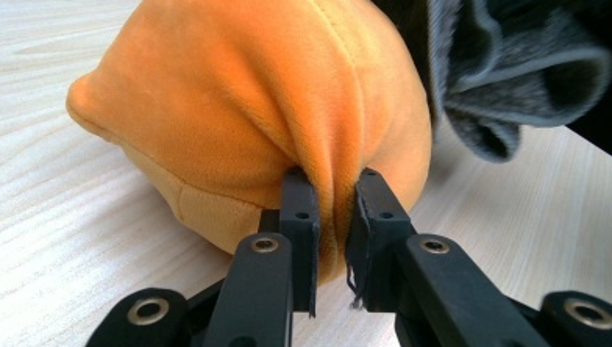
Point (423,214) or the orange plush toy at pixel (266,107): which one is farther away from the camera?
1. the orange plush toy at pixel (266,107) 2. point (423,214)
2. point (423,214)
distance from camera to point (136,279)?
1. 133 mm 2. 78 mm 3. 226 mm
1. 133 mm
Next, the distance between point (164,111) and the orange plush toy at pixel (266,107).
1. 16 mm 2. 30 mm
2. 30 mm
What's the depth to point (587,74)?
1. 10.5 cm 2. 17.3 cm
2. 17.3 cm
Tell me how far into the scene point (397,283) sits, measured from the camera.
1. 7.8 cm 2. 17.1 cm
1. 7.8 cm
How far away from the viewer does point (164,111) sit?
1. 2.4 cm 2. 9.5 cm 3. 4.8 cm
2. 9.5 cm
